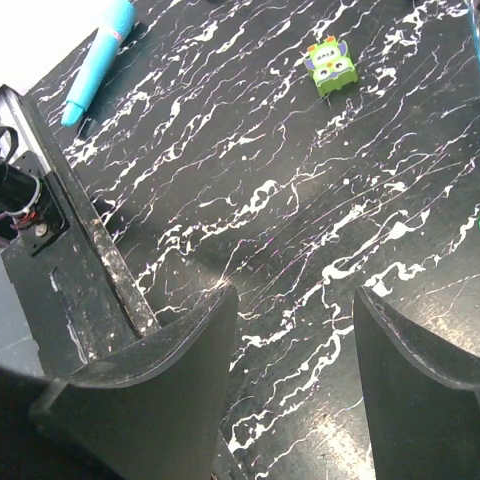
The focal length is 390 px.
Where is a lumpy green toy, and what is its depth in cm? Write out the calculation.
Position in the image: (332, 70)
Edges: (310, 74), (349, 55)
Span in pixels = sqrt((349 - 310)**2 + (74 - 55)**2) = 43 px
Real span ~ 5.0 cm
Depth = focal length * real span / span in pixels = 390 * 5.0 / 43 = 45.3 cm
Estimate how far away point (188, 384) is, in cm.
8.4
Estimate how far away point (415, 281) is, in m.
0.357
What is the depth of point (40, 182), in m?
0.575
